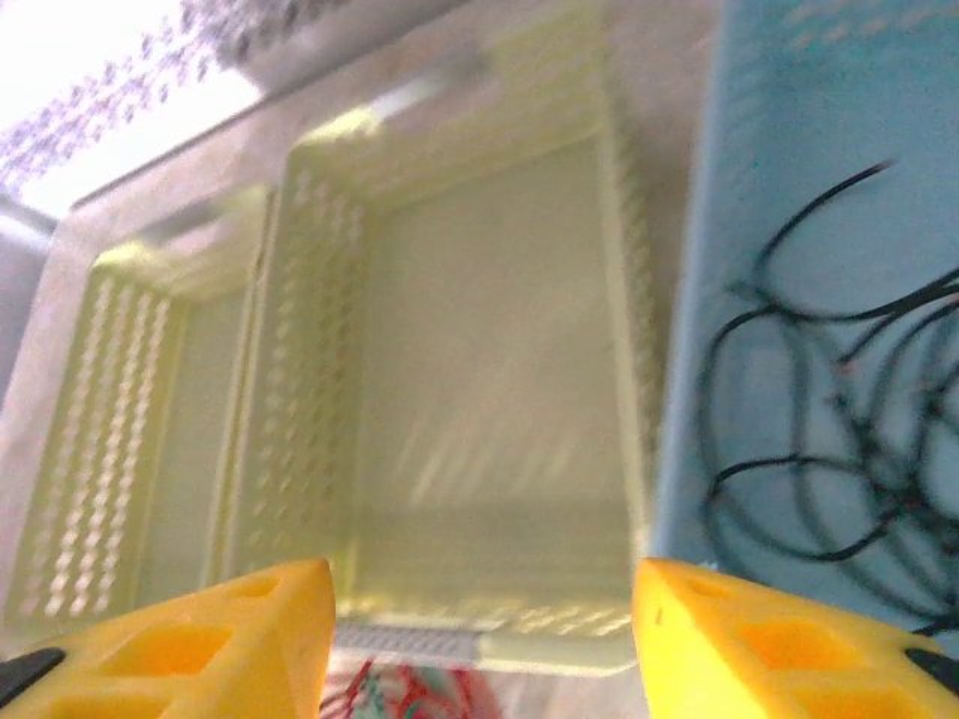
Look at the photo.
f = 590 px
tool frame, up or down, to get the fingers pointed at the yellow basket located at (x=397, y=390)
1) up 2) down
2)
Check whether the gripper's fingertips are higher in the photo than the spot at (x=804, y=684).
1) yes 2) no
1)
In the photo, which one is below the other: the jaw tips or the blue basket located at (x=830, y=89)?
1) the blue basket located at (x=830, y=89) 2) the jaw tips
2)
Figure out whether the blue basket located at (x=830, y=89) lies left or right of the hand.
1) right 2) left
1)
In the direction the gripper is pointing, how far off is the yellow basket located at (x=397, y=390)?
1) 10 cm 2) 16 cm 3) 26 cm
3)
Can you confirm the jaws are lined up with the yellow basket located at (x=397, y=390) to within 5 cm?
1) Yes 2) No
2)
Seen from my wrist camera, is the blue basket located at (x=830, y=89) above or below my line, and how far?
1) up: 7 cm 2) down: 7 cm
1)
